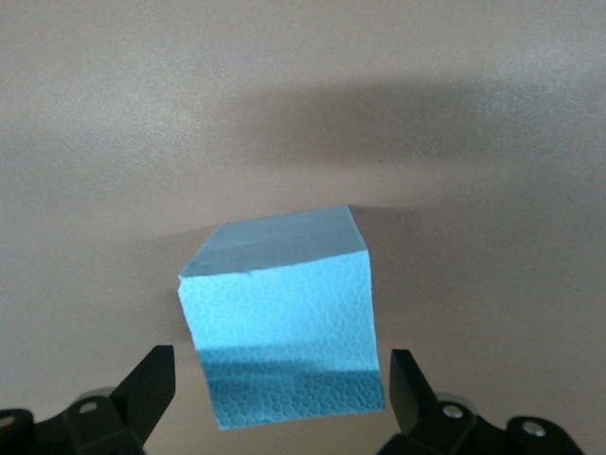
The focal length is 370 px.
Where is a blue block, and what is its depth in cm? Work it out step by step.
Location: (285, 323)
Endpoints: (189, 329), (372, 307)
Size in the image = sqrt((372 - 189)^2 + (329 - 307)^2) = 184 px
Physical size: about 5.4 cm
Distance from the camera = focal length * physical size / size in the image = 370 * 5.4 / 184 = 10.9 cm
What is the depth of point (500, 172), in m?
0.15
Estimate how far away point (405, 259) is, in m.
0.17
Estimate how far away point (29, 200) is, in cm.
15.9
